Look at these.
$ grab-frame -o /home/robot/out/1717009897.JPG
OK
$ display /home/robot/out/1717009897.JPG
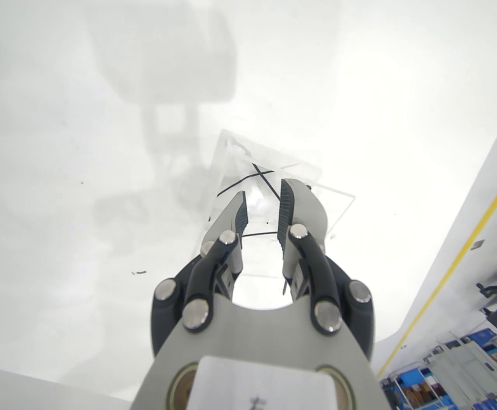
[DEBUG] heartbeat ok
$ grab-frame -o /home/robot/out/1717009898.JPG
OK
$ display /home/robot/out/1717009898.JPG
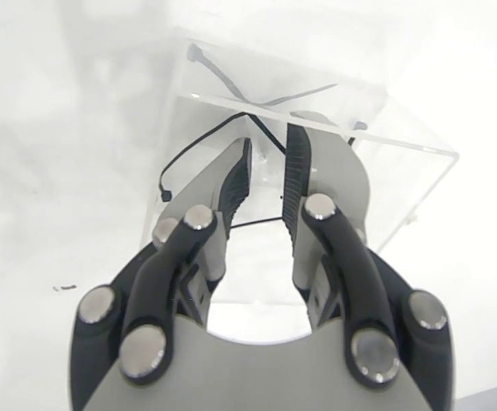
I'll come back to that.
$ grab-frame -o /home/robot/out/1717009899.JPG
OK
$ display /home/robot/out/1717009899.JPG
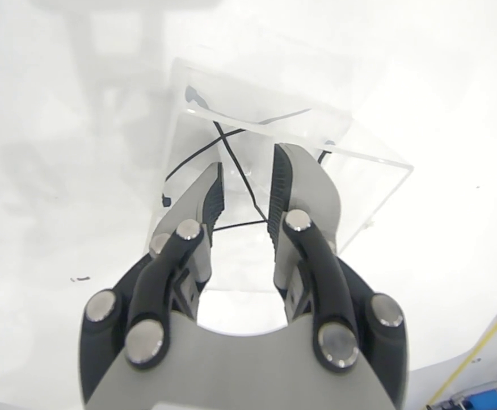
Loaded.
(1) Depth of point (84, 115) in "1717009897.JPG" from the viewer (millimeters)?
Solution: 102 mm.
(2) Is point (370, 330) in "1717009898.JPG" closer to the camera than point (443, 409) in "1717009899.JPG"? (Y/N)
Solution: Y.
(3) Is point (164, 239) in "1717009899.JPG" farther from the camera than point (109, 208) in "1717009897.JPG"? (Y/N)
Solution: N.
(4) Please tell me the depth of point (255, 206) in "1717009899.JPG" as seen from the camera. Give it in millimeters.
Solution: 162 mm.
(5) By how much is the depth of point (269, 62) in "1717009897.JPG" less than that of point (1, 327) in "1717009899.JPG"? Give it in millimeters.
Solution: 98 mm.
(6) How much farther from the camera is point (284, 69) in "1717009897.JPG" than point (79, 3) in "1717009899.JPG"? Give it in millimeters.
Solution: 35 mm.
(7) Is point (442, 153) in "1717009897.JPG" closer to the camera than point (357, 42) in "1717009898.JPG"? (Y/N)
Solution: N.
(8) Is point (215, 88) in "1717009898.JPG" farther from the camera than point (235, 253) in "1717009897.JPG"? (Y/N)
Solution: Y.
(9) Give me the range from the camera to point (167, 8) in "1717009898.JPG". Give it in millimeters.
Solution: 91 mm.
